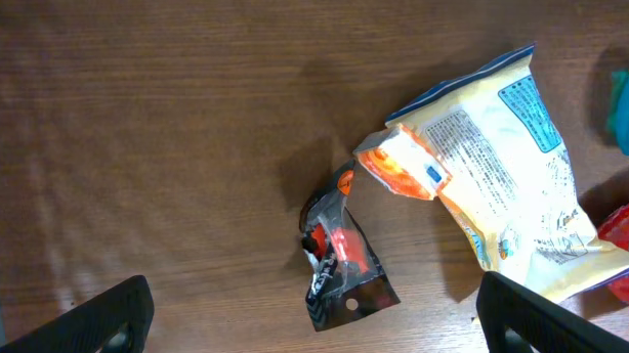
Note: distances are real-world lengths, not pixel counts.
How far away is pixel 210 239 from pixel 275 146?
0.099 m

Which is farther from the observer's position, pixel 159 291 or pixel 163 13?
pixel 159 291

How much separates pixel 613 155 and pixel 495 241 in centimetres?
17.0

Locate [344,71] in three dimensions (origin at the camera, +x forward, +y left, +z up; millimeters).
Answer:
(283, -26, 90)

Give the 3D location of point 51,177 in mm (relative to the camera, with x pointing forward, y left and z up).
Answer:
(277, 220, -1)

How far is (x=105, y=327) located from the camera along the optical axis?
7.5 cm

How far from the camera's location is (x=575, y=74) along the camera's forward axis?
0.968ft

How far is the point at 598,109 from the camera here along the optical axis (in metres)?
0.300

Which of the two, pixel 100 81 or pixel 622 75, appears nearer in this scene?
pixel 100 81

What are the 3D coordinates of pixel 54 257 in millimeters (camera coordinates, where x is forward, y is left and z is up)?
(284, 222, -69)

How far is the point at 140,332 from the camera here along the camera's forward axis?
9.0 cm

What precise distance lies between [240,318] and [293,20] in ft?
0.865

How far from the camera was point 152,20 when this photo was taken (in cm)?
27.0

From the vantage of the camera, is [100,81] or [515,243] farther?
[100,81]

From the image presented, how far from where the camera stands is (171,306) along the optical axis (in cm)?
29.4

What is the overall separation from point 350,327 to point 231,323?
10.9 cm

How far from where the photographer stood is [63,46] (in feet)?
0.877

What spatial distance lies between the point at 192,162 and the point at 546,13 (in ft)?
1.101

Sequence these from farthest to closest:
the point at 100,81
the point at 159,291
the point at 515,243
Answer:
the point at 159,291 > the point at 100,81 > the point at 515,243

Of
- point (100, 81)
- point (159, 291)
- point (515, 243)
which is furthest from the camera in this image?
point (159, 291)

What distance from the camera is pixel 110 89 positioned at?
0.273 meters

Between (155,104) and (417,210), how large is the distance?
244mm

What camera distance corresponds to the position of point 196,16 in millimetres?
271
